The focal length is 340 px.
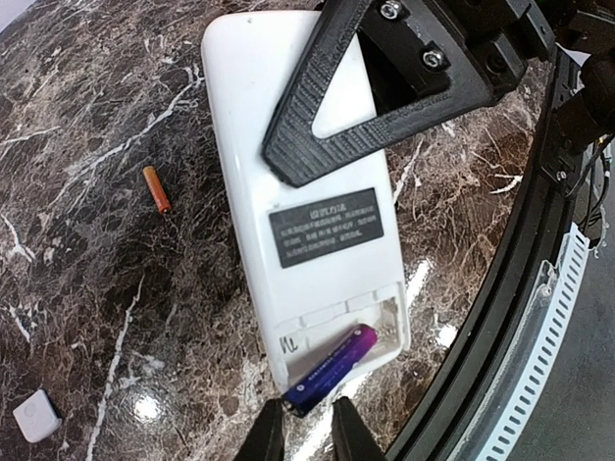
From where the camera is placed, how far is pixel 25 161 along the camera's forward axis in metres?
0.251

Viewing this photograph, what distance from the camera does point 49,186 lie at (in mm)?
249

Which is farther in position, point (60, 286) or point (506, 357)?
point (506, 357)

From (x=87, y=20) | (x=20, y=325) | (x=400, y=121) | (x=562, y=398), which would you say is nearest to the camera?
(x=400, y=121)

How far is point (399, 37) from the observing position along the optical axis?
0.308 ft

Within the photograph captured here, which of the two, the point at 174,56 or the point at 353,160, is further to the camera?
the point at 174,56

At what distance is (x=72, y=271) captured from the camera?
23.4cm

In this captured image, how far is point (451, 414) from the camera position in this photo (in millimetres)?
242

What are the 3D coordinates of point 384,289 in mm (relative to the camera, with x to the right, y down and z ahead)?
(27, 21, 114)

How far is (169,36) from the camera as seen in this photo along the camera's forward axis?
30.7 cm

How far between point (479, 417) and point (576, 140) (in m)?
0.336

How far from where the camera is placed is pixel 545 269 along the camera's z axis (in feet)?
0.945

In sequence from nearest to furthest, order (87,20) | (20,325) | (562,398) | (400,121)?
1. (400,121)
2. (20,325)
3. (562,398)
4. (87,20)

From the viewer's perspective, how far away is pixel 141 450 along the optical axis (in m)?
0.205

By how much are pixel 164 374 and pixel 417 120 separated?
0.240 meters

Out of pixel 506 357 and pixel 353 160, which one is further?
pixel 506 357

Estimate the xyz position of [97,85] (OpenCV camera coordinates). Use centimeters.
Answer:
(-21.8, -15.2, 28.1)

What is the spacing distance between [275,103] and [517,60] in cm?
8.3

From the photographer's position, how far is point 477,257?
28.2 centimetres

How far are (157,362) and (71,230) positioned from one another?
13.6 centimetres

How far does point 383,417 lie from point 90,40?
494 mm

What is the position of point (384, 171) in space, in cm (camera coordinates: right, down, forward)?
(2.5, -2.0, 10.9)

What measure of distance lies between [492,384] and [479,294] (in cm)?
8.5
